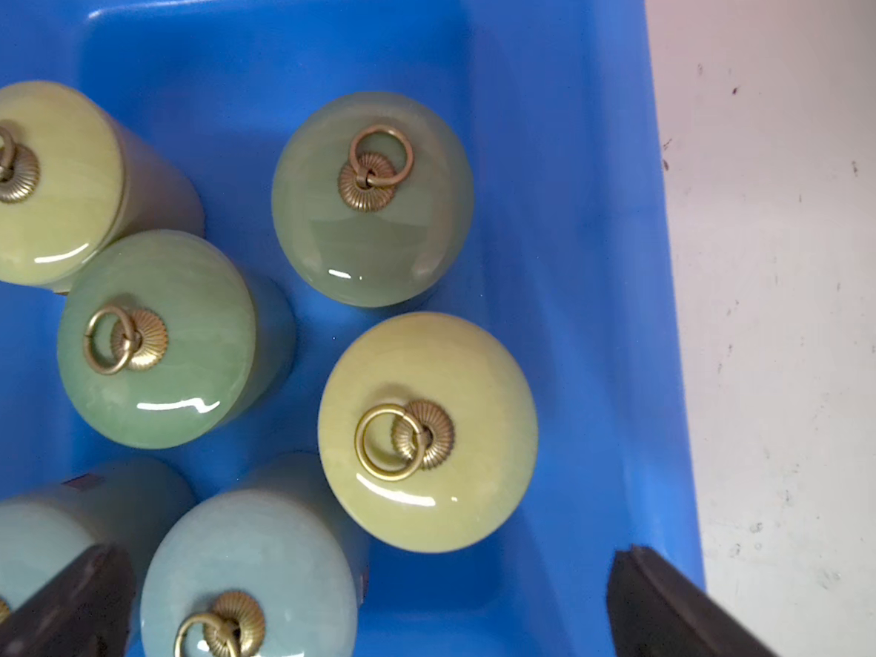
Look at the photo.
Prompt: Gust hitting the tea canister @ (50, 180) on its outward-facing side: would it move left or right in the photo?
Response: right

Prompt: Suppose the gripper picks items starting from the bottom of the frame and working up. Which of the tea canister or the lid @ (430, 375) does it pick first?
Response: the lid

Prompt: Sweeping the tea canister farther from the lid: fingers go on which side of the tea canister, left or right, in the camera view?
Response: right

